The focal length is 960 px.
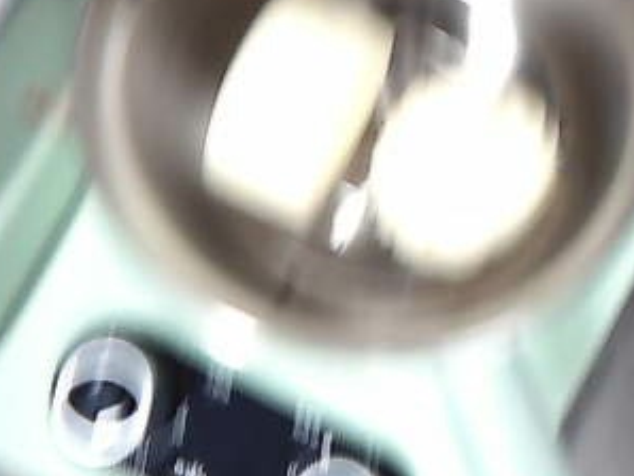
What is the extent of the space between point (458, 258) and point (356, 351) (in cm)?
4.1

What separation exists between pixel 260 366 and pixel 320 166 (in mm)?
92

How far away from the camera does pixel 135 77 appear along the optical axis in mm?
259

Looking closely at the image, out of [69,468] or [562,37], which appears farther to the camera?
[69,468]

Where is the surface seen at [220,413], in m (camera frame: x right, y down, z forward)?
(-0.032, 0.059, 0.328)

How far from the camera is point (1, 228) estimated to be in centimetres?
31.8

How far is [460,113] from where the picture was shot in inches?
10.41

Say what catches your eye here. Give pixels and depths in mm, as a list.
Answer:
- steel bowl [160, 52]: 260 mm

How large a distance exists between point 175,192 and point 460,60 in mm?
87

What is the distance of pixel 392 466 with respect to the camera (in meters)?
0.32

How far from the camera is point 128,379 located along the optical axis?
31.6cm

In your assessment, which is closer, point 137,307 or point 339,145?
point 339,145

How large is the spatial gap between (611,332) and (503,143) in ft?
0.46

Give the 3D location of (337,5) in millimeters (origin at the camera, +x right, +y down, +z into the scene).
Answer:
(6, -64, 269)

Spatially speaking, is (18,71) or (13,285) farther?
(13,285)

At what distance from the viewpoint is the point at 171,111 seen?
0.878ft

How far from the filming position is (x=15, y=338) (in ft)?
1.12

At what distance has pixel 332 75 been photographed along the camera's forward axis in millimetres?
260
